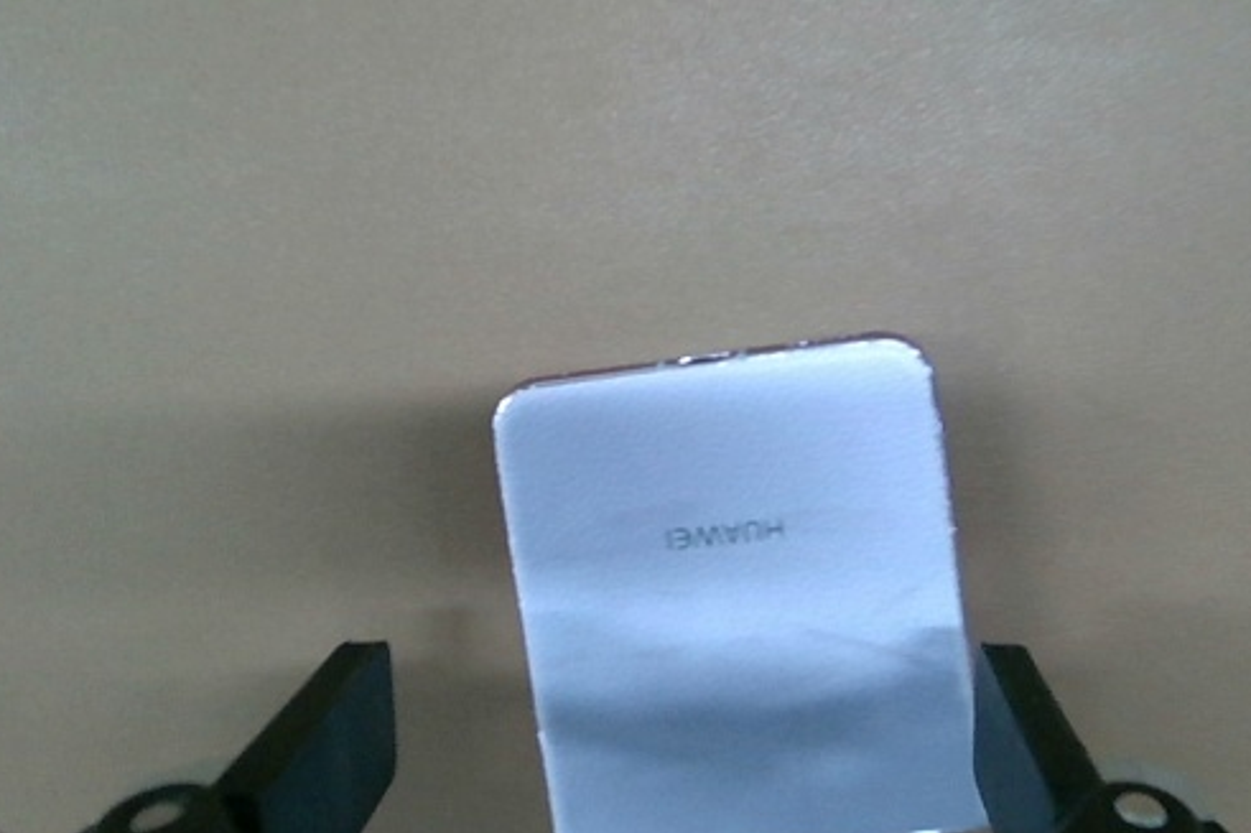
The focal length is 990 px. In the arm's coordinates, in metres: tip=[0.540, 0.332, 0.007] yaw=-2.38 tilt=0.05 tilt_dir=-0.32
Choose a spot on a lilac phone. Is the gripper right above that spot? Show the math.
Lilac phone: pixel (735, 602)
Spot straight below the gripper: (684, 667)
Gap right in the picture: about 0.009 m
Gap up in the picture: about 0.011 m
Picture right, in the arm's axes = (cos(yaw), sin(yaw)) = (cos(-2.38), sin(-2.38)) = (-0.724, -0.690)
Picture up, in the arm's axes = (-sin(yaw), cos(yaw)) = (0.690, -0.724)
Move = gap right * picture right + gap up * picture up = 0.009 * (-0.724, -0.690) + 0.011 * (0.690, -0.724) = (0.001, -0.014) m
New position = tip + move = (0.540, 0.332) + (0.001, -0.014) = (0.541, 0.318) m
Distance to move = sqrt(0.001^2 + (-0.014)^2) = 0.014 m
Lined up (within 0.02 m)? 0.014 < 0.02, so yes
